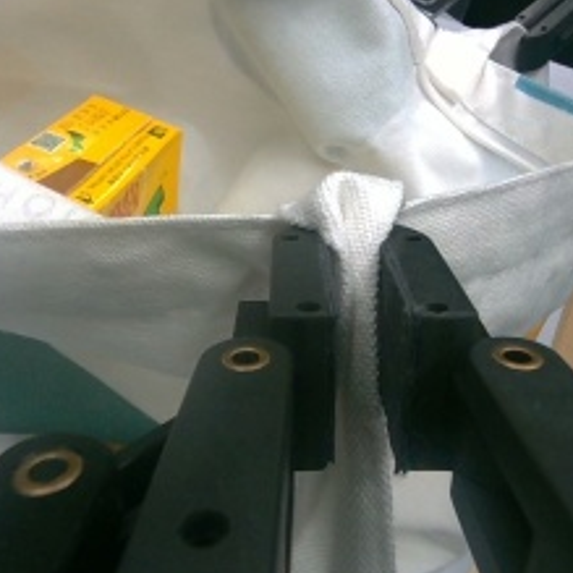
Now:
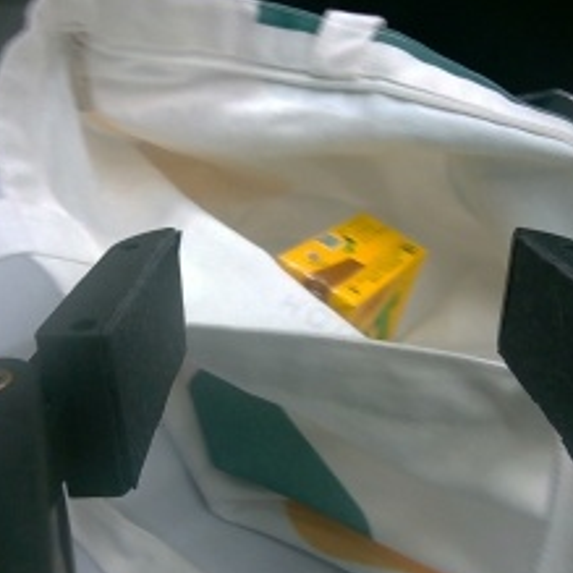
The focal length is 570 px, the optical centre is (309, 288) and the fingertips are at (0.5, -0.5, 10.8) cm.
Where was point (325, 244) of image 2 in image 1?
[43, 147]
